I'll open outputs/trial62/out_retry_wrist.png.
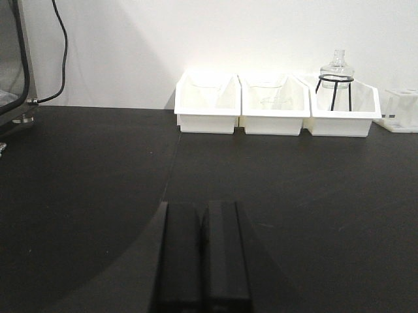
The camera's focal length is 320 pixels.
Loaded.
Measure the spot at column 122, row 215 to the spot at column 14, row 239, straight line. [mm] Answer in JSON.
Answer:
{"estimate_mm": 133}
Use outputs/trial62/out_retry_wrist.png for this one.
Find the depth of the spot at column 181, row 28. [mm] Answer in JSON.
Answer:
{"estimate_mm": 900}
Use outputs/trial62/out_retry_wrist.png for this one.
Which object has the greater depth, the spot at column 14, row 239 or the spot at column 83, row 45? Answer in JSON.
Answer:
{"estimate": "spot at column 83, row 45"}
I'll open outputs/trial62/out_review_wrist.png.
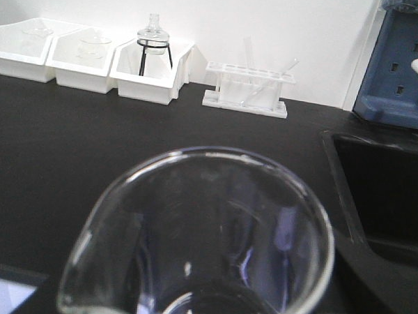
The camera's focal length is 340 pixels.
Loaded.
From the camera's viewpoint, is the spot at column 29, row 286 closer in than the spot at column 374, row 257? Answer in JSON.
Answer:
{"estimate": false}
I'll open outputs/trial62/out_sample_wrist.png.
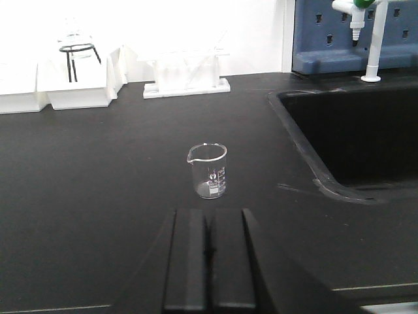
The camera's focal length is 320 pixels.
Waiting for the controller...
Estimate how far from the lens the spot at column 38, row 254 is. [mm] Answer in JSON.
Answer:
{"estimate_mm": 351}
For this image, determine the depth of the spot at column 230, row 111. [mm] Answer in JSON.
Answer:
{"estimate_mm": 692}
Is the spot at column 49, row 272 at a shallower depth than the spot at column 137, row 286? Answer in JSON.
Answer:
{"estimate": false}
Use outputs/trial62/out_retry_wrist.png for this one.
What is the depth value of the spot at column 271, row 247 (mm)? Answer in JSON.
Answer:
{"estimate_mm": 404}
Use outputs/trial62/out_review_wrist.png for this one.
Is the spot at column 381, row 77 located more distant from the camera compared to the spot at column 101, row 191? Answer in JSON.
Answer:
{"estimate": true}
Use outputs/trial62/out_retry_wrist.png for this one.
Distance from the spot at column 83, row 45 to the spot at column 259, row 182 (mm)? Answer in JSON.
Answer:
{"estimate_mm": 667}
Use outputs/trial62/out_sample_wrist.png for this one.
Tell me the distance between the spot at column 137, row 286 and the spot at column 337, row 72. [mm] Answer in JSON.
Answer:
{"estimate_mm": 883}
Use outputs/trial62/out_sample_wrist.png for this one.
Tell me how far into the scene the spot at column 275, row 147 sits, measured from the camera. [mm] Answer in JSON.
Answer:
{"estimate_mm": 533}
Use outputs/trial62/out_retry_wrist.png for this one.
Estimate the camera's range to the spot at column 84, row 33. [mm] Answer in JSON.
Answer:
{"estimate_mm": 911}
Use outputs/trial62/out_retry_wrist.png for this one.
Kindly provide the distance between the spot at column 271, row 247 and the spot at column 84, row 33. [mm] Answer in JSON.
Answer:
{"estimate_mm": 790}
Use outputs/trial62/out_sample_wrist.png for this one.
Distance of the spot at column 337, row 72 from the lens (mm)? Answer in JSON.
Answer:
{"estimate_mm": 855}
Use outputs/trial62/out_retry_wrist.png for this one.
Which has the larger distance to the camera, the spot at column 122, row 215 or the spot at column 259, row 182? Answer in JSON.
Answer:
{"estimate": "spot at column 259, row 182"}
